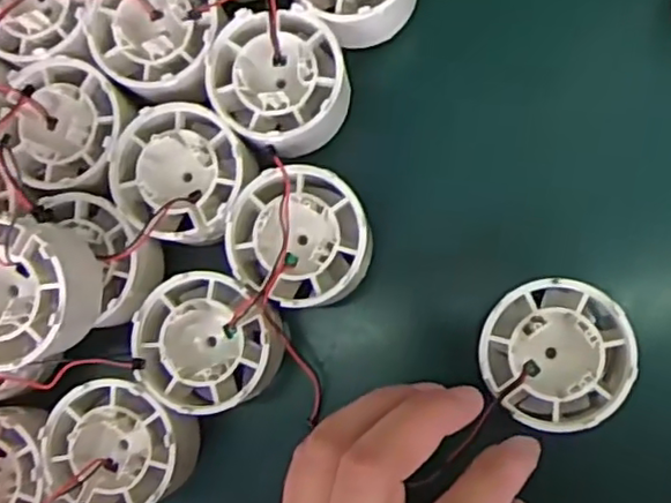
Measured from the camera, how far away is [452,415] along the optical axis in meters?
0.21

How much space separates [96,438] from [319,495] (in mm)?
115

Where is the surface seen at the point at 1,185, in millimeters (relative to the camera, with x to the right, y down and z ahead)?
(-132, -26, 291)

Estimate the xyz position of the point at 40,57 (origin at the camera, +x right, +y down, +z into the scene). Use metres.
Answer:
(-0.116, -0.077, 0.292)

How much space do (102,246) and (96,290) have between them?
0.076 feet

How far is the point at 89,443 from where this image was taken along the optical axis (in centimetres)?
28.0

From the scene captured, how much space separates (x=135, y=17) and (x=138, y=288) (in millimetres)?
108

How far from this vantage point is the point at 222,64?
0.28m

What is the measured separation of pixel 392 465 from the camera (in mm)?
198

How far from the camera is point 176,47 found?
289mm

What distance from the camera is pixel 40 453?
27.5 cm

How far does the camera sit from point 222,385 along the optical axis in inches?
10.96

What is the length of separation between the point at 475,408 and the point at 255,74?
0.15m

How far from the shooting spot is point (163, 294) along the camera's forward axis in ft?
0.90

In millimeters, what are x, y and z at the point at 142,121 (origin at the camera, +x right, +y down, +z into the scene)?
(-75, -50, 285)

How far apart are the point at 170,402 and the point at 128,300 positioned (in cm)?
4.2

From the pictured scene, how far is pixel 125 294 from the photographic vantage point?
279 mm
